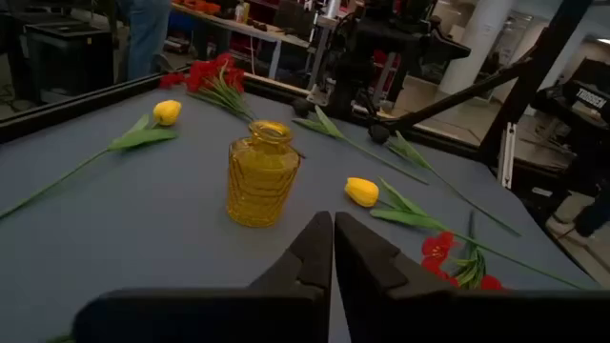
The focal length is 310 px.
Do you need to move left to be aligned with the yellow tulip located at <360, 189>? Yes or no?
no
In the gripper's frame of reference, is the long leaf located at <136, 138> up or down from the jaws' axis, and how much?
down: 4cm
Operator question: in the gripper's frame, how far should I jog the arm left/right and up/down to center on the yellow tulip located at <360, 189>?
right: 6cm, down: 10cm
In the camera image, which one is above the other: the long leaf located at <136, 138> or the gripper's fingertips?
the long leaf located at <136, 138>
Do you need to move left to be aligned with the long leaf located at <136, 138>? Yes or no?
yes
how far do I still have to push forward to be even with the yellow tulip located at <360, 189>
28cm
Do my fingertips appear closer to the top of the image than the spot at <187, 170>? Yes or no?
no
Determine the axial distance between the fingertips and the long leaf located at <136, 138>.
30cm
